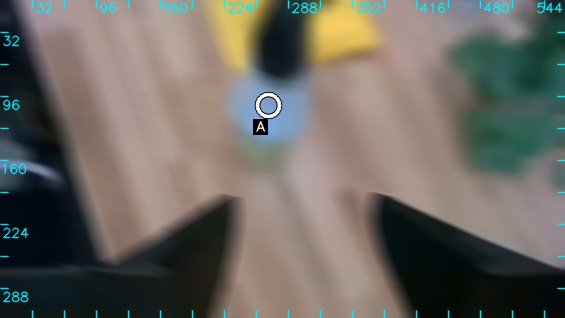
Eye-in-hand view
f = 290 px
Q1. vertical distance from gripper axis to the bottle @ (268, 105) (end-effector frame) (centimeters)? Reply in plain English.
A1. Around 1.6 cm up, I think.

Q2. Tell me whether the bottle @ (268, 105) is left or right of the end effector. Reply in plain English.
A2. Confirmed: left.

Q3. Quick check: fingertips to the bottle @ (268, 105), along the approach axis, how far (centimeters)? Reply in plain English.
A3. The bottle @ (268, 105): 13.4 cm.

